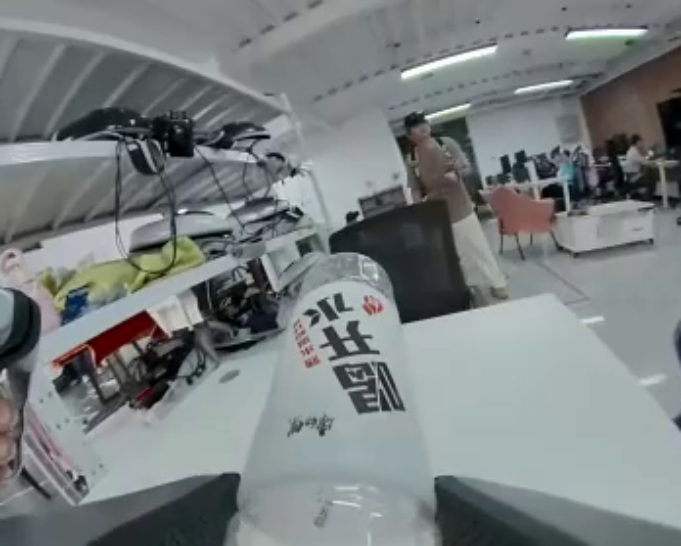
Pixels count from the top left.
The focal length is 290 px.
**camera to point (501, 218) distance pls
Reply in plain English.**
Along the camera's viewing axis, point (501, 218) is 132.3 inches out.

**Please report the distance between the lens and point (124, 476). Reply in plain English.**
The camera sees point (124, 476) at a depth of 14.1 inches.

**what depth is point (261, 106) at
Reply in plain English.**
Looking through the camera, point (261, 106) is about 69.3 inches away.

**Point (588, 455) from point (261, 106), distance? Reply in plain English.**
The distance from point (588, 455) to point (261, 106) is 82.8 inches.

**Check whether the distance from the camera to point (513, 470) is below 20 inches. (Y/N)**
Y

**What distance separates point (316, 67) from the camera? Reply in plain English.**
The z-distance from the camera to point (316, 67) is 131.5 inches.

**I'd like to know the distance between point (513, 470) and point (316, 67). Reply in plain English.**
The distance separating point (513, 470) and point (316, 67) is roughly 163.0 inches.

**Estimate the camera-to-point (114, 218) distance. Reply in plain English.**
Point (114, 218) is at a depth of 46.9 inches.

